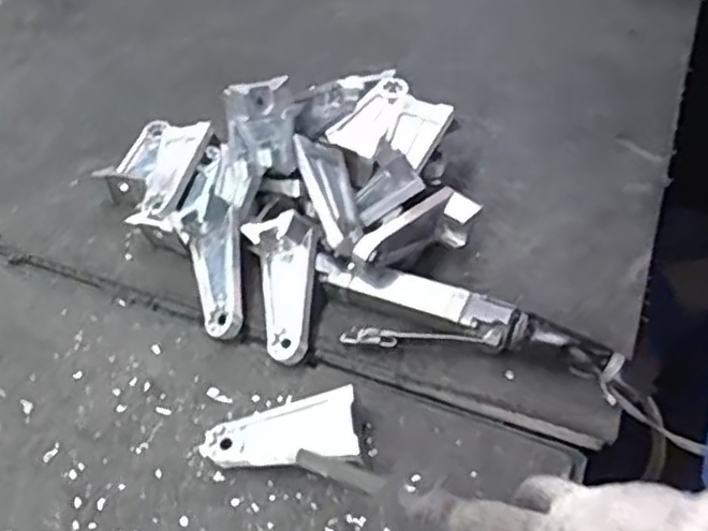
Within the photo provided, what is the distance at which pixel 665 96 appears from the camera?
0.669 m

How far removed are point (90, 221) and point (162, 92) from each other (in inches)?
6.47

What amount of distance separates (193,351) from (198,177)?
15.5 centimetres

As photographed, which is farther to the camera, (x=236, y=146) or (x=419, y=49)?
(x=419, y=49)

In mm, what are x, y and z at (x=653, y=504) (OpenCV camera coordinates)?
(144, 116, 383)

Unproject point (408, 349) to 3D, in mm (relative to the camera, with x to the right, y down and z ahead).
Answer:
(35, 55, 509)

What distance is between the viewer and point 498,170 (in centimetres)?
61.9

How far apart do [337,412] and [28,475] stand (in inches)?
7.80

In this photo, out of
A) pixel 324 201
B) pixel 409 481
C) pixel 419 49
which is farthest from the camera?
pixel 419 49

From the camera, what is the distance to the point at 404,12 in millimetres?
783

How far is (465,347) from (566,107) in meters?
0.274

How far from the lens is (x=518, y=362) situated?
496mm

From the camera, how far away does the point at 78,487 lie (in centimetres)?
45.4

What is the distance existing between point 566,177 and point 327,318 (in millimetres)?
225

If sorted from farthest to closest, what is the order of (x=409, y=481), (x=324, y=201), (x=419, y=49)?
(x=419, y=49) → (x=324, y=201) → (x=409, y=481)

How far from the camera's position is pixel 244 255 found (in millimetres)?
550

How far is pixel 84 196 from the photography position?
2.010ft

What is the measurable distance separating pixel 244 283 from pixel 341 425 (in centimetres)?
13.9

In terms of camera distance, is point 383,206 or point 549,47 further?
point 549,47

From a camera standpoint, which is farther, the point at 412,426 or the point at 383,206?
the point at 383,206

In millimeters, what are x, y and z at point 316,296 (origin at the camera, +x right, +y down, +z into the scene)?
(-26, 21, 525)

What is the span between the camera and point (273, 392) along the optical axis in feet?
1.621

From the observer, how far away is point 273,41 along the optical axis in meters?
0.755
